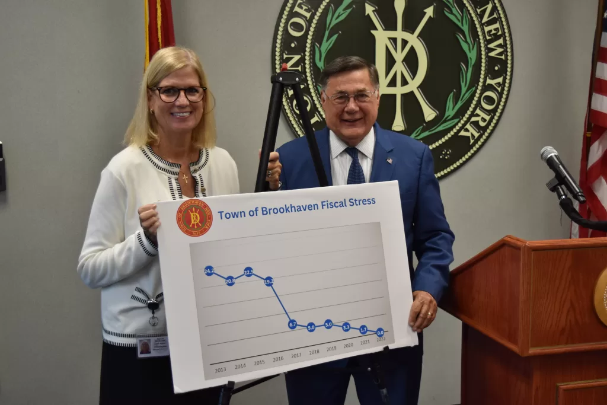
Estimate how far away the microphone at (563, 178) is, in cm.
143.6
